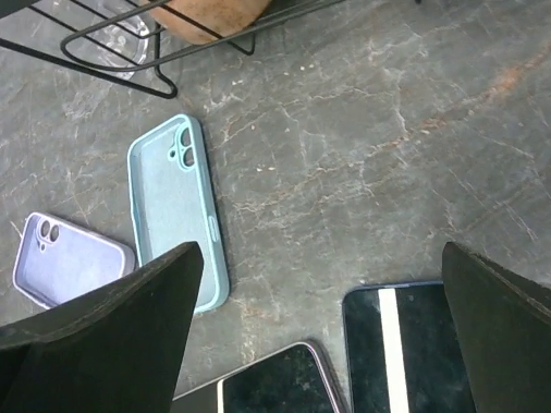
Question: The phone at x=277, y=404 vs. the purple case at x=65, y=259 — which is nearer the gripper?
Answer: the phone

Question: Does the light blue case at x=172, y=205 lie on the left-hand or right-hand side of the gripper?
Answer: left

Question: Would a 0.2 m advance of the TCP along its approach vector fall short of the light blue case at x=172, y=205?
Answer: no

